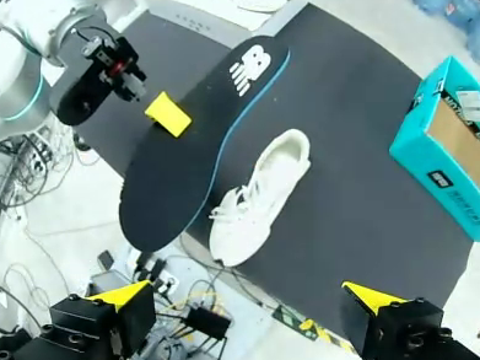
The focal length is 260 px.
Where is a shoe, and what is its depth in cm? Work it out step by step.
Pixel: (244, 215)
Opposite edges: (213, 257), (309, 140)
Apparent span = sqrt((309 - 213)**2 + (257 - 140)**2) = 151 px
Real span ~ 27.6 cm
Depth = focal length * real span / apparent span = 260 * 27.6 / 151 = 47.5 cm
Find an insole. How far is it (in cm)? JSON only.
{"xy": [168, 181], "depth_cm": 24.1}
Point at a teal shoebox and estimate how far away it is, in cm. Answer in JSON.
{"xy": [472, 164], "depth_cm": 54.5}
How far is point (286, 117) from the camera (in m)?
0.560
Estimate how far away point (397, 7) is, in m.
1.497
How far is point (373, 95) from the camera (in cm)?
56.9
